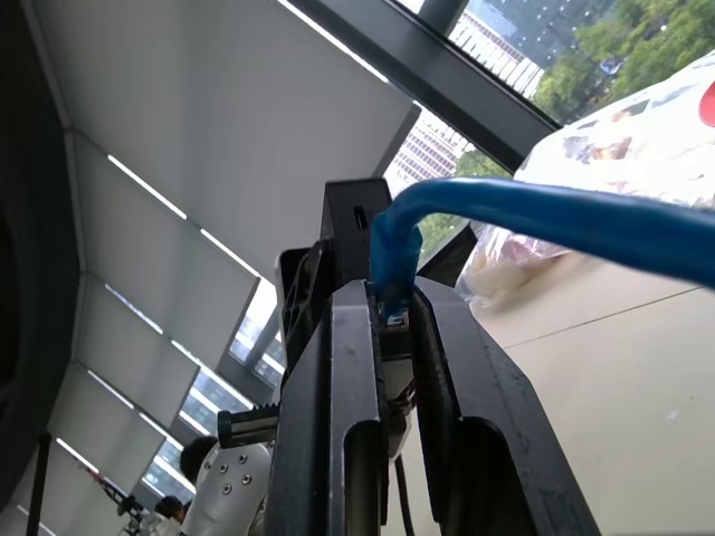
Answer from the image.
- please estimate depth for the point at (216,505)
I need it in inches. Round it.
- Roughly 9 inches.
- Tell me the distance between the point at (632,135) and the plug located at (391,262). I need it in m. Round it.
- Roughly 0.45 metres.
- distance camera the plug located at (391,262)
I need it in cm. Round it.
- Roughly 8 centimetres.
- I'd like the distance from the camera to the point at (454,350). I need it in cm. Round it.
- Roughly 7 centimetres.
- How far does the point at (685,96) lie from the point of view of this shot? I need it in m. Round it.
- Roughly 0.37 metres.
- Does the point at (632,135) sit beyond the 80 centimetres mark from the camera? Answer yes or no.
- No.
